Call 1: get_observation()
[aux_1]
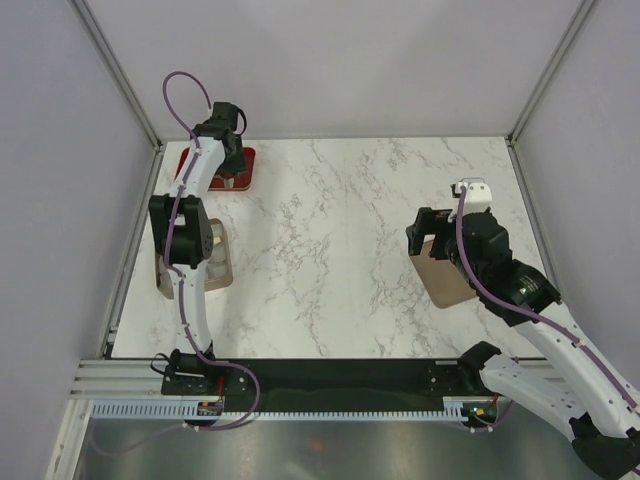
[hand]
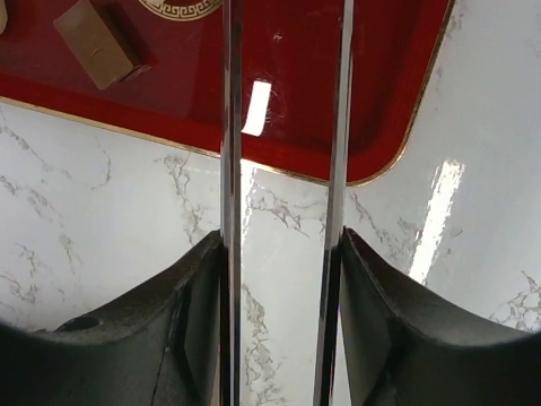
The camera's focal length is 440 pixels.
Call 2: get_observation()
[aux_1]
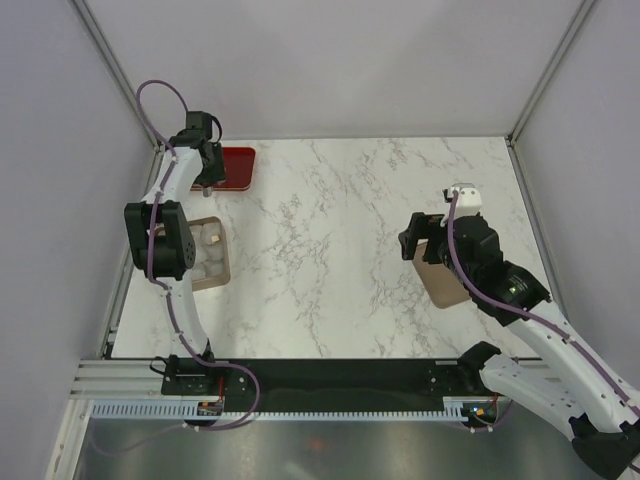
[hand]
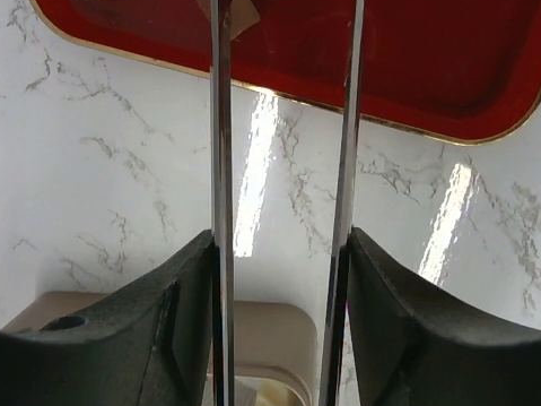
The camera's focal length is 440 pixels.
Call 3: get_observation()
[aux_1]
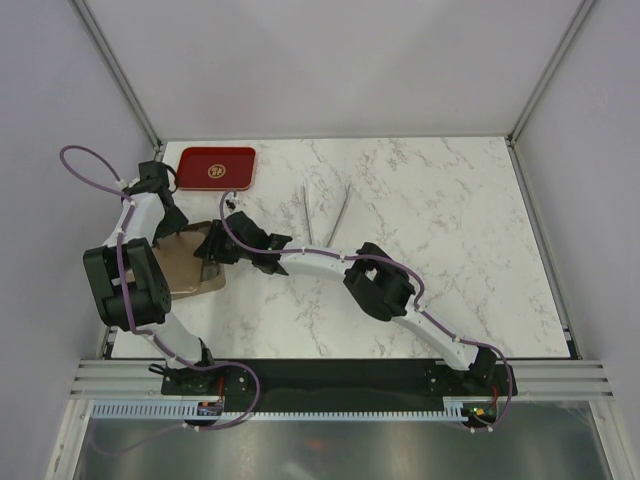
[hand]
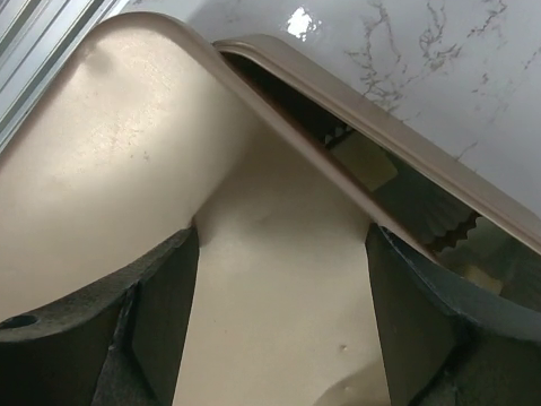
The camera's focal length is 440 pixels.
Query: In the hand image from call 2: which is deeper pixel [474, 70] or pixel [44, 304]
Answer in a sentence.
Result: Out of pixel [474, 70] and pixel [44, 304], the one further from the camera is pixel [44, 304].
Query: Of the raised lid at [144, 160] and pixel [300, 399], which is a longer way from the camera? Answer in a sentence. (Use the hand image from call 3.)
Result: Ranking the raised lid at [144, 160] and pixel [300, 399] by depth, the farther comes out as pixel [300, 399].
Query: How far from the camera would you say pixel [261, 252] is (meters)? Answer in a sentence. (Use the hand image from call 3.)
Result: Pixel [261, 252] is at a depth of 0.160 m.
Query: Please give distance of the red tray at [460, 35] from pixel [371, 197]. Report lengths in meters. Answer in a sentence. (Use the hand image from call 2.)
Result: Pixel [371, 197] lies at a distance from the red tray at [460, 35] of about 0.089 m.
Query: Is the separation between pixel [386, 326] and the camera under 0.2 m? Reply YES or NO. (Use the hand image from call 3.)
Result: YES
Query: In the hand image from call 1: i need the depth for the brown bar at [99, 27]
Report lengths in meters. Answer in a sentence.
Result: The brown bar at [99, 27] lies at roughly 0.195 m from the camera.
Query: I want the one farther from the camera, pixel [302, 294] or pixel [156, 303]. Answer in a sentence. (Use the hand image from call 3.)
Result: Between pixel [156, 303] and pixel [302, 294], the one that lies farther from the camera is pixel [302, 294].
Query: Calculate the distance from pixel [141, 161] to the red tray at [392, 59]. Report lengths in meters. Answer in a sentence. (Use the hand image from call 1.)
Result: The actual distance between pixel [141, 161] and the red tray at [392, 59] is close to 0.137 m.
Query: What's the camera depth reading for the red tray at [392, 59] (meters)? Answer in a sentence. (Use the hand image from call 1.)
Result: In camera coordinates, the red tray at [392, 59] has a depth of 0.199 m.
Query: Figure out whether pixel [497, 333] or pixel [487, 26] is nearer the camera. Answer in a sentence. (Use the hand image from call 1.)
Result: Measured from the camera, the closer of pixel [487, 26] and pixel [497, 333] is pixel [497, 333].
